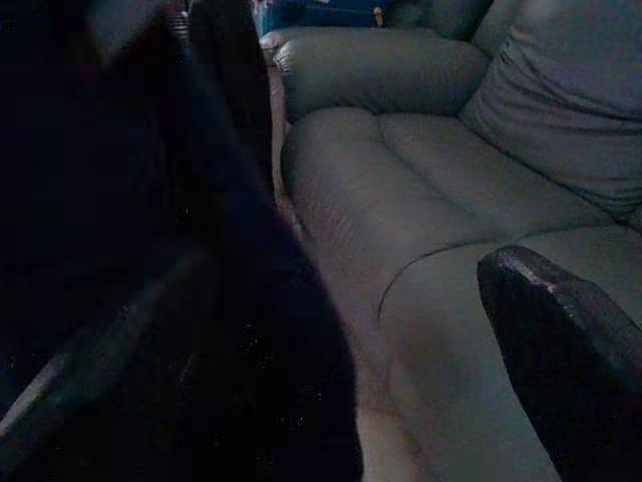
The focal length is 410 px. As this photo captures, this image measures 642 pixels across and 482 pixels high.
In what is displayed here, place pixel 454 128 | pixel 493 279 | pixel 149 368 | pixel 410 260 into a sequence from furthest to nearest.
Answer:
pixel 454 128 → pixel 410 260 → pixel 493 279 → pixel 149 368

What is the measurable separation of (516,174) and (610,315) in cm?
80.9

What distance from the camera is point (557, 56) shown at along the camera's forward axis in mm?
800

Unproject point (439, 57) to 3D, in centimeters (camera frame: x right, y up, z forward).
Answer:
(28.3, 42.1, 95.1)

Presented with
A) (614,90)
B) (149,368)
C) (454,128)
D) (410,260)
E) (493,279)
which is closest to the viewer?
(149,368)

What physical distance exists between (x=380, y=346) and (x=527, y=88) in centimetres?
63.3

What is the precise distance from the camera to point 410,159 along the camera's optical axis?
0.81 meters

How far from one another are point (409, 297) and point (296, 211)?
398mm

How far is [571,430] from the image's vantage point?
68 millimetres

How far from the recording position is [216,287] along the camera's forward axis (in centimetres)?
10.0

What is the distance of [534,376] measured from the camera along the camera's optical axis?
0.257 feet

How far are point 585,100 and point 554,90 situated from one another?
0.06m

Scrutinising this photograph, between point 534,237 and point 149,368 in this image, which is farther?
point 534,237

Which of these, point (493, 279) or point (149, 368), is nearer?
point (149, 368)

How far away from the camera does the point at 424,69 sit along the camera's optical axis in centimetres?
93.8

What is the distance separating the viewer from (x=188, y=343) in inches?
3.27

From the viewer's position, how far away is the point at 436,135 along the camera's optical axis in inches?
34.87

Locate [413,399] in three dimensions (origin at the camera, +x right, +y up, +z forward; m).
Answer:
(0.123, -0.215, 0.532)

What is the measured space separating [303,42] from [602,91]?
0.61 metres

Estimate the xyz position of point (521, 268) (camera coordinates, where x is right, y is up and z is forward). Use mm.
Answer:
(42, -7, 83)

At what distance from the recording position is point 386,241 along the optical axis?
1.958 feet

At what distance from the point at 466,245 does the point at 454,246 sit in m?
0.02

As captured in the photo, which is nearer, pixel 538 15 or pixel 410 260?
pixel 410 260
